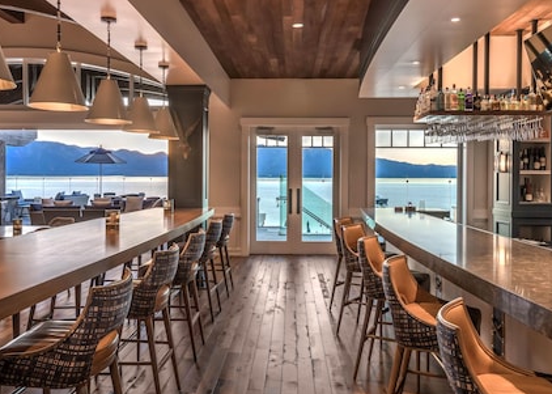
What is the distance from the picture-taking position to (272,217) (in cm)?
894

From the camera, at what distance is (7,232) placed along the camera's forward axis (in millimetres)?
5274

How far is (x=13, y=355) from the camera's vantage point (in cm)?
213

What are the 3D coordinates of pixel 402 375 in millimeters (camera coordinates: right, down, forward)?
(689, 966, 2717)

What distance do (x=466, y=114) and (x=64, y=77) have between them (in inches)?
138

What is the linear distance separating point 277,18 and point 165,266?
129 inches

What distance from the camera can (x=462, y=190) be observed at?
844 cm

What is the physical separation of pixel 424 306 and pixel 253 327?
2242mm

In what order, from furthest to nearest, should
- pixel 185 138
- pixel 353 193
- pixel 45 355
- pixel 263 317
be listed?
pixel 353 193 > pixel 185 138 > pixel 263 317 > pixel 45 355

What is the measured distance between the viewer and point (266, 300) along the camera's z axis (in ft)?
18.8

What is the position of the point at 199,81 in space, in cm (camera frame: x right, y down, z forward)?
(-98, -149, 652)

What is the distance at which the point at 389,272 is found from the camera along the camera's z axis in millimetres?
2483

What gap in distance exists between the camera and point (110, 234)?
3.95m

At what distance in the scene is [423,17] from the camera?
365 centimetres

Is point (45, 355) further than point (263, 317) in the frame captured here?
No

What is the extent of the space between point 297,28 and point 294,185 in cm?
362

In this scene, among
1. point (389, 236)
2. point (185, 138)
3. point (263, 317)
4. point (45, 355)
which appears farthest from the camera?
point (185, 138)

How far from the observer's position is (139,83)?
8.97 meters

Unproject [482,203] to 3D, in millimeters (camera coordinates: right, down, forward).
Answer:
(3490, 109, 8301)

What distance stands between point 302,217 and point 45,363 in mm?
6895

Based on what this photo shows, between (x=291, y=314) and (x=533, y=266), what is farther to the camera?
(x=291, y=314)

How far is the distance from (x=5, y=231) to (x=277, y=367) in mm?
3376

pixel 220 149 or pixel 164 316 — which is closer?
pixel 164 316
